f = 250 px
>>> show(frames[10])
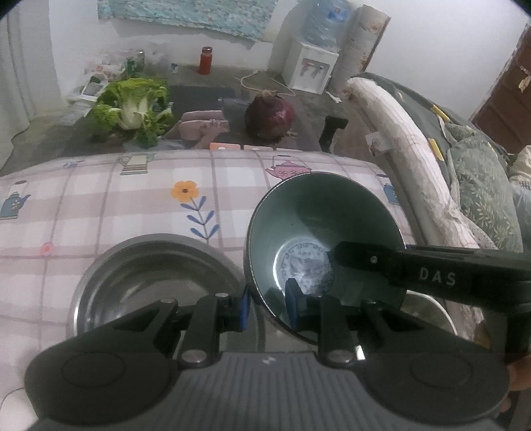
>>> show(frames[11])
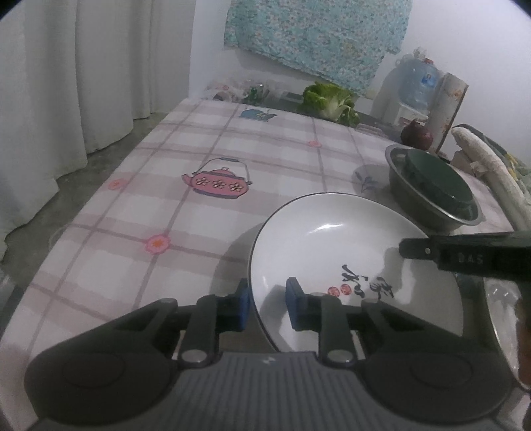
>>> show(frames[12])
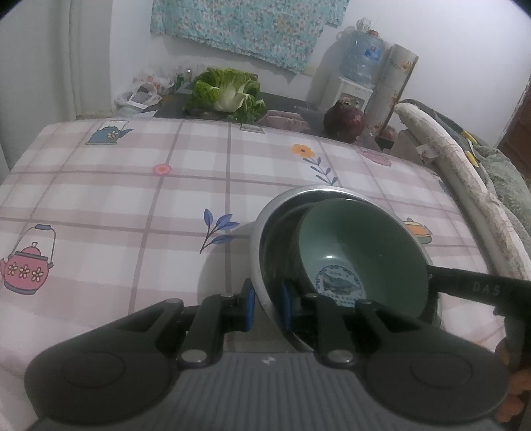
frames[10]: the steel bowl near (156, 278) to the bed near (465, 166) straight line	59.4 centimetres
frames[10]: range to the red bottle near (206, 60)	135.7 centimetres
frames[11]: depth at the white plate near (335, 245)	20.6 centimetres
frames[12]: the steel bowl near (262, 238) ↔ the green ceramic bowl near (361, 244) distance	10.0 centimetres
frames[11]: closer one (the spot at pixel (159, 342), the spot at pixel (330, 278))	the spot at pixel (159, 342)
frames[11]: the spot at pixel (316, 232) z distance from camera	20.9 centimetres
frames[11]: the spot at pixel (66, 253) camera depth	16.4 centimetres
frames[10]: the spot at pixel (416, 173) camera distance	39.1 centimetres
